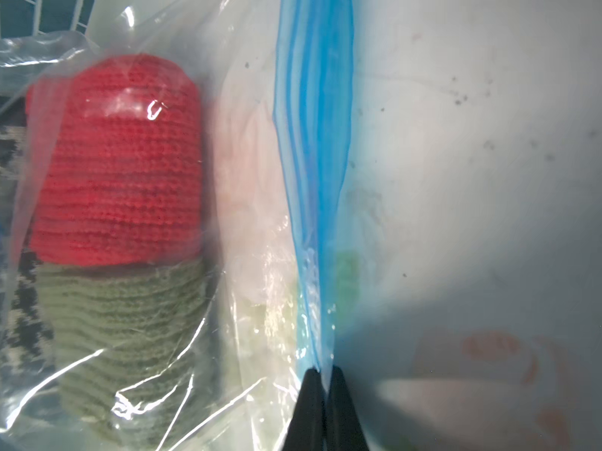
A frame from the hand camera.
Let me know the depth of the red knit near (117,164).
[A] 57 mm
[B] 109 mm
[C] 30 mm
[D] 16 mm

[B] 109 mm

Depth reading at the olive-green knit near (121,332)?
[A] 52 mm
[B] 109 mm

[B] 109 mm

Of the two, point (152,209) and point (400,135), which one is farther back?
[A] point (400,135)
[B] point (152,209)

[B] point (152,209)

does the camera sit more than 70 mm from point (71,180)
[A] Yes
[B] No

[A] Yes

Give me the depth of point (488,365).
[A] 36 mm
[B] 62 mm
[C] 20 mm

[B] 62 mm

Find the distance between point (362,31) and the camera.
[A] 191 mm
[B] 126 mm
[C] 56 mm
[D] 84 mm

[D] 84 mm

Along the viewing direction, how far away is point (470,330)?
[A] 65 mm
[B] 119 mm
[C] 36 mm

[A] 65 mm

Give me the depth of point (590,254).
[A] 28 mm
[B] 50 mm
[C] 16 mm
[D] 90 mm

[B] 50 mm

